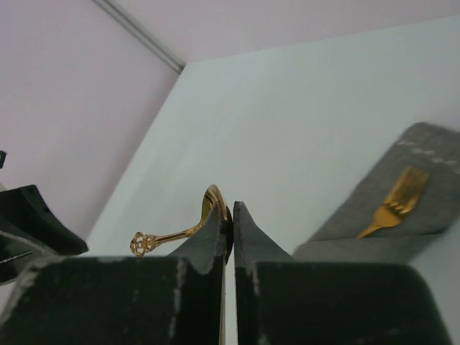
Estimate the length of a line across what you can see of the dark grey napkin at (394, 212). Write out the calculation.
Actual size ≈ 9.1 cm
Edge pixels: (361, 181), (428, 243)
Size in pixels = sqrt((428 - 361)^2 + (243 - 181)^2) = 91 px
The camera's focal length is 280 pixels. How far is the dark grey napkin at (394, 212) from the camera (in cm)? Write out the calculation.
Distance = focal length * actual size / size in pixels = 280 * 9.1 / 91 = 28.0 cm
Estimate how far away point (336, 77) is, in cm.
46.2
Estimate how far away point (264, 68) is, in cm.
61.1
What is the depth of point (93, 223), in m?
0.850
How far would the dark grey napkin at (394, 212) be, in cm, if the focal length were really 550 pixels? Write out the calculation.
Distance = focal length * actual size / size in pixels = 550 * 9.1 / 91 = 55.0 cm
